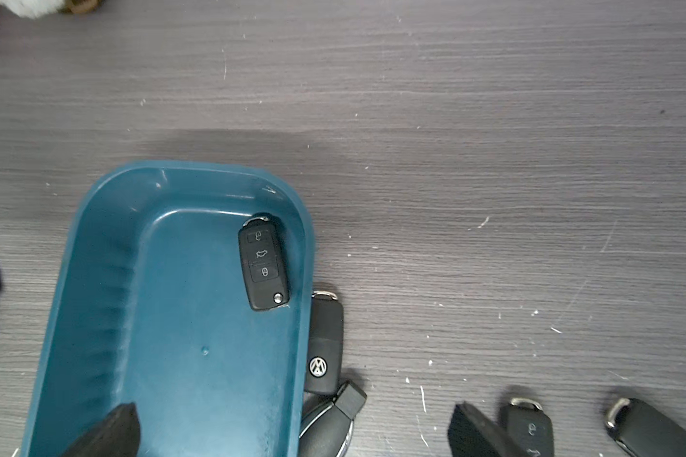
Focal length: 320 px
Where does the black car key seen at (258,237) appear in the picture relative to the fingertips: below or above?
above

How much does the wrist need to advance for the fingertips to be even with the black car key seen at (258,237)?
6.3 inches

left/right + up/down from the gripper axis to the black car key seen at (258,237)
left by 1.5 inches and down by 1.0 inches

